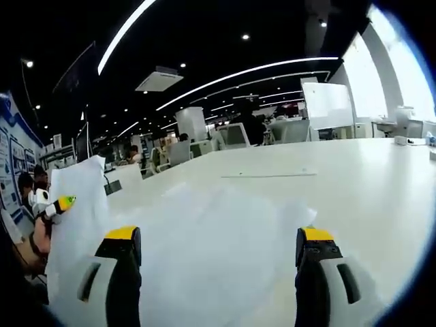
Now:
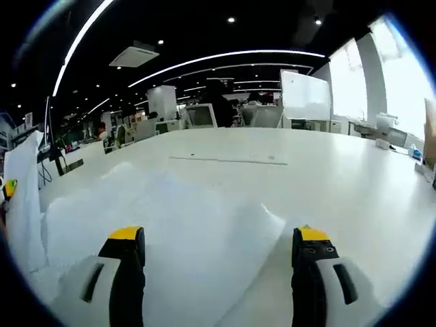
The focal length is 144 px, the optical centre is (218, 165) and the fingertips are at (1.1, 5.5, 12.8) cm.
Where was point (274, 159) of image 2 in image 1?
[306, 170]
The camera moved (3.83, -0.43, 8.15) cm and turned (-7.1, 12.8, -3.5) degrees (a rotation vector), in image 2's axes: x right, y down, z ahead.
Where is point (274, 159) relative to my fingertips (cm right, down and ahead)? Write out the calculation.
In image 1: (306, 170)
Lens distortion: too large to triangulate
Estimated depth ≈ 30.9 cm
Right of the camera ≈ 12.9 cm
Down from the camera ≈ -1.4 cm
From the fingertips = (right, down, depth) - fingertips = (12.9, -1.4, 30.9) - (1.1, 5.5, 12.8) = (11.8, -6.9, 18.1) cm
Between the fingers? no
